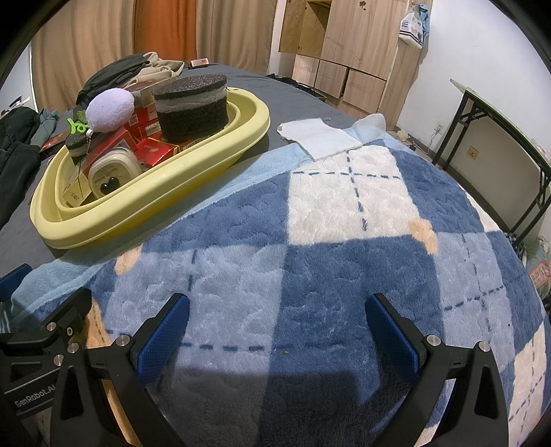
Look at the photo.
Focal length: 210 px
Compared with the spot at pixel [378, 301], is the spot at pixel [424, 265] closer to the camera? Yes or no?
Answer: No
For my depth test, please say which of the spot at pixel [347, 163] and the blue-and-white checked blanket at [310, 275] is the farther object.
Answer: The spot at pixel [347, 163]
Compute the depth of the spot at pixel [132, 209] in camera coordinates. A rough figure will do.
Answer: ~10 centimetres
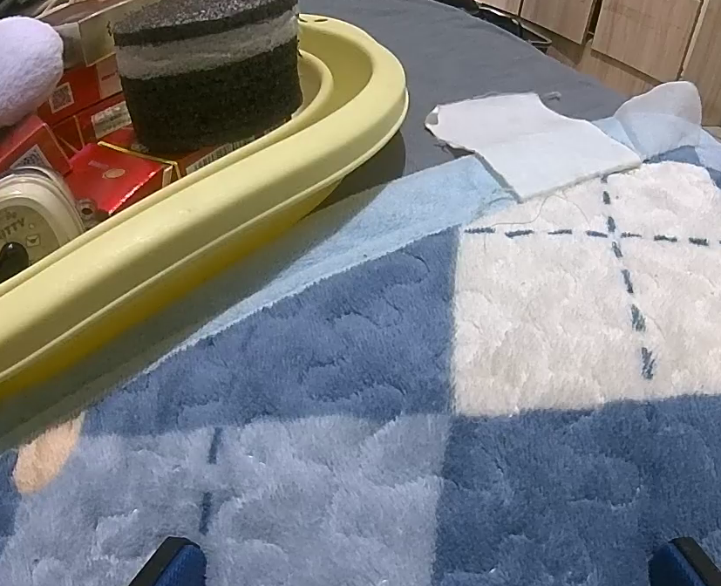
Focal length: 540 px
Compared with the pale yellow basin at [92, 319], is the white cloth at [537, 145] closer to the camera? Yes or no?
Answer: No
For my depth test, please say which of the spot at pixel [575, 391] and the spot at pixel [238, 228] is the farther object.
Answer: The spot at pixel [238, 228]
Compute the depth of the blue checked blanket at [554, 406] in camera coordinates. A rough figure will do.
Answer: ~11 centimetres
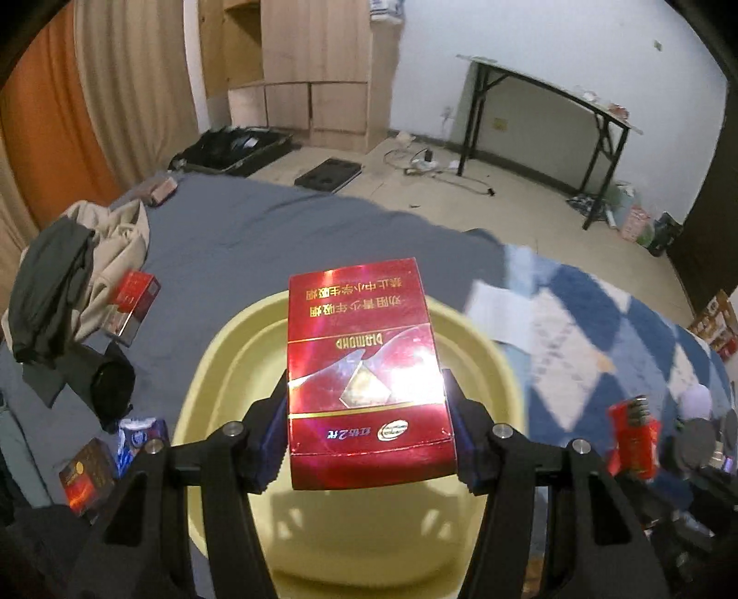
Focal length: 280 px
Compared with the yellow tray at [217, 369], is the spot at pixel [347, 373] closer to the camera? Yes or no?
Answer: Yes
For my depth test, please say which of the spot at pixel [221, 216] and the spot at pixel [561, 379] is the farther object.
Answer: The spot at pixel [221, 216]
Compute the depth of the spot at pixel [268, 227] in camera coordinates. A rough figure will do.
Answer: ~31 centimetres
